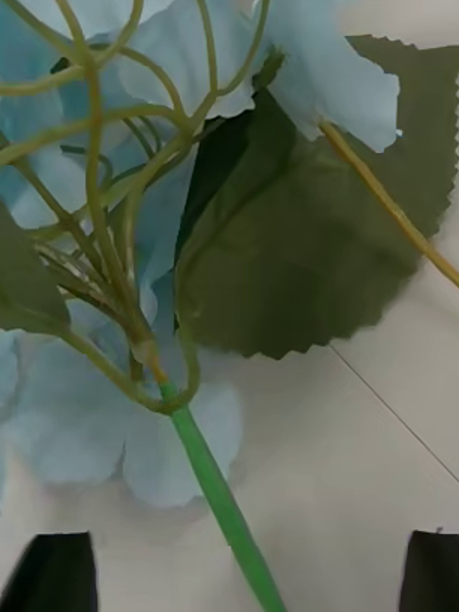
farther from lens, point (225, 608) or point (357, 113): Point (225, 608)
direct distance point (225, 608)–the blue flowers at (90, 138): 10.9 cm
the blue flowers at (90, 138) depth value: 10.2 cm
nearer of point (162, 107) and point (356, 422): Point (162, 107)
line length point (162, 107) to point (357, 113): 3.7 cm
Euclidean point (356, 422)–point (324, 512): 2.2 cm
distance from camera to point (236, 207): 15.5 cm
